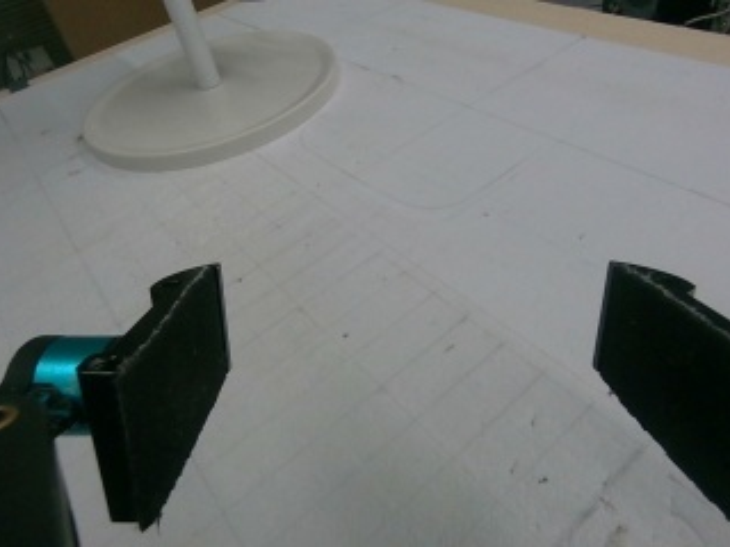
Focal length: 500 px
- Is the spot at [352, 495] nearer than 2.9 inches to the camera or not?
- No.
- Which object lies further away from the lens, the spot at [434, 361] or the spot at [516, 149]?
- The spot at [516, 149].
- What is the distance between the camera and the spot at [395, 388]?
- 7.6 inches.
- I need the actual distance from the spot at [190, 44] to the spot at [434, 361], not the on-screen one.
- 12.3 inches.
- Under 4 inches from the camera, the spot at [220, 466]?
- No.
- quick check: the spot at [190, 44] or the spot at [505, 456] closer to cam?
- The spot at [505, 456].
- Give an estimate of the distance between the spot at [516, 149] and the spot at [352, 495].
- 8.4 inches.
